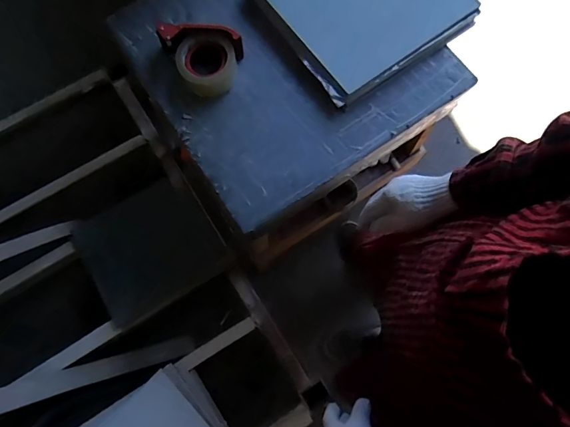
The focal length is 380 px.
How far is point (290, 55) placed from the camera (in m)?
0.681

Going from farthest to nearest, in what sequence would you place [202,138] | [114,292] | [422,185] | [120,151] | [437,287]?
[120,151] > [114,292] > [202,138] > [422,185] > [437,287]

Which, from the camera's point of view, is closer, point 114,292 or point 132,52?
point 132,52

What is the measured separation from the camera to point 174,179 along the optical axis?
1.134 m

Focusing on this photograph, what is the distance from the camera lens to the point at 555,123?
14.65 inches

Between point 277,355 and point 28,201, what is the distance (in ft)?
2.759

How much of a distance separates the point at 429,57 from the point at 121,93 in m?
0.894

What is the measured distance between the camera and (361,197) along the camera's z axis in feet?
3.228

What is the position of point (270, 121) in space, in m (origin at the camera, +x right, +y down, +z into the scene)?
(-0.025, -0.164, 0.677)

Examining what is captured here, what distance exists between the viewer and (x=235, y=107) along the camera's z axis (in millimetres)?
683

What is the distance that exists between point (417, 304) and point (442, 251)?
0.068 metres

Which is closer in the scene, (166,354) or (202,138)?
(202,138)

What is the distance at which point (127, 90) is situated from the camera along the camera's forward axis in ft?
3.760

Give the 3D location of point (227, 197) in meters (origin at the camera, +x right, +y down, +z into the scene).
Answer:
(-0.096, -0.027, 0.637)

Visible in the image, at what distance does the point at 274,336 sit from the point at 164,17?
0.797 m

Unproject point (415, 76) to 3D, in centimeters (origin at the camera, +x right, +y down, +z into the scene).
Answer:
(23.5, -24.7, 68.7)

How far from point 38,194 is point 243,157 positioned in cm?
79.5

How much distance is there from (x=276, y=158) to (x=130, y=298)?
654mm

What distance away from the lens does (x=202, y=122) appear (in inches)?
26.38

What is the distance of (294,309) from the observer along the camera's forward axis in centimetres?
123.7

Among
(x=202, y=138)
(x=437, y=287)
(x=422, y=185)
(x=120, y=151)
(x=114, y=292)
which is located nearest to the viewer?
(x=437, y=287)

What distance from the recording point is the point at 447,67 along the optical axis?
69.4 centimetres
